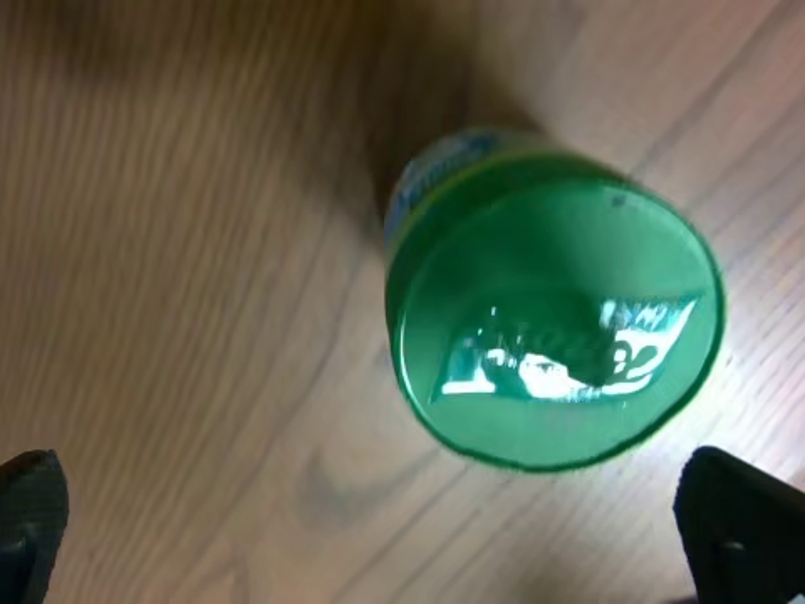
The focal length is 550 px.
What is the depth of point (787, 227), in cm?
18.2
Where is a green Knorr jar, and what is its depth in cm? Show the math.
Position in the image: (557, 302)
Edge pixels: (386, 300), (723, 300)
Size in pixels = 723 - 386 = 337 px
Real size ≈ 6.4 cm
Distance = focal length * real size / size in pixels = 550 * 6.4 / 337 = 10.4 cm
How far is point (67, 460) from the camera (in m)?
0.225
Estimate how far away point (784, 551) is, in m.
0.072
